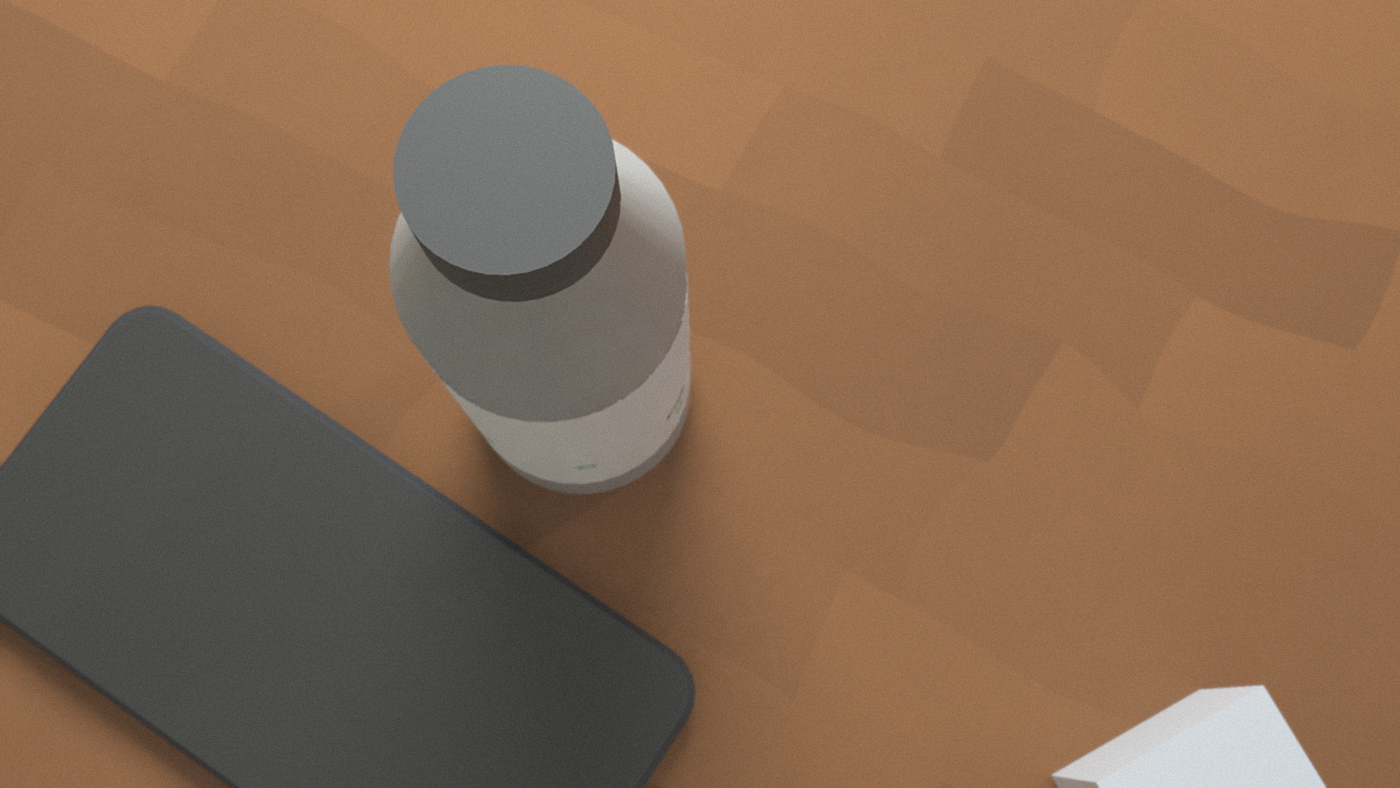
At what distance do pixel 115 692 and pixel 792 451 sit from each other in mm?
151

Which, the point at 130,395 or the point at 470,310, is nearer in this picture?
the point at 470,310

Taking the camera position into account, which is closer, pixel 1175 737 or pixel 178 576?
pixel 1175 737

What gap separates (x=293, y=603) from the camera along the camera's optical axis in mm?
314

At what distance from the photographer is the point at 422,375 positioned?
0.333m

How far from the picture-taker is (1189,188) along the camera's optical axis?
1.123 feet

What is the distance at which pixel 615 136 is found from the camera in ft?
1.133

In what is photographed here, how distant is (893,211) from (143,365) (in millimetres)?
170

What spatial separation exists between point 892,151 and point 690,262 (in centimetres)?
5.4

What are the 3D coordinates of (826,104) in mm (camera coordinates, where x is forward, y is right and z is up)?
(347, 29, 67)

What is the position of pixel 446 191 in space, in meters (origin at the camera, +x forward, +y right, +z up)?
(0.200, -0.034, 0.027)

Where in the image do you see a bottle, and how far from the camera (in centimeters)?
[543, 278], 20.2 centimeters

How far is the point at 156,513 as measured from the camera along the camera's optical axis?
0.319m

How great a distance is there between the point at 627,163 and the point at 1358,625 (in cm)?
19.6

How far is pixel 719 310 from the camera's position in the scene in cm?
33.6

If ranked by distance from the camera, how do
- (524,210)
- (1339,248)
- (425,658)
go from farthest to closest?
1. (1339,248)
2. (425,658)
3. (524,210)

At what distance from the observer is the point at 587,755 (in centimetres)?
30.8

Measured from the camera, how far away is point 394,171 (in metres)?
0.201
